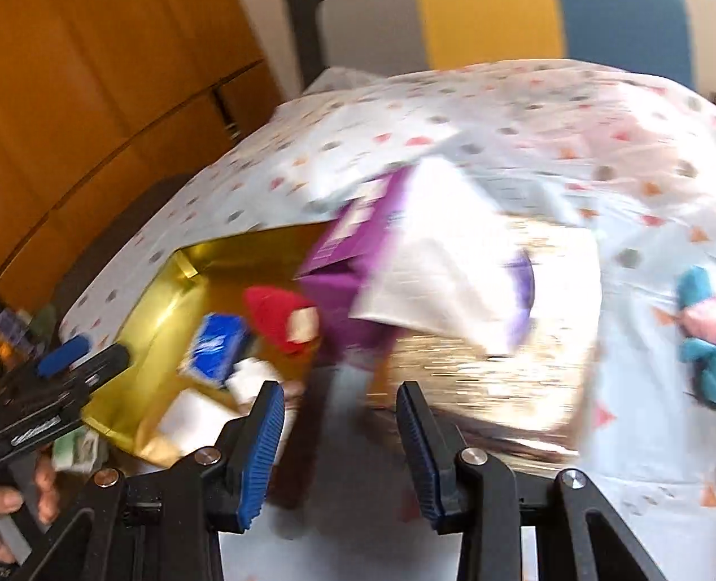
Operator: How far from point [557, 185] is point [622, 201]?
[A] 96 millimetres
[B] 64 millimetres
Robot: A
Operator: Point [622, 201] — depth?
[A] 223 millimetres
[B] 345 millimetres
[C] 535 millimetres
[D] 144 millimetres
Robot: B
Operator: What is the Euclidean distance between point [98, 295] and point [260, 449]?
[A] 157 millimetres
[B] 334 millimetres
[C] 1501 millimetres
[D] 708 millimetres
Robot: D
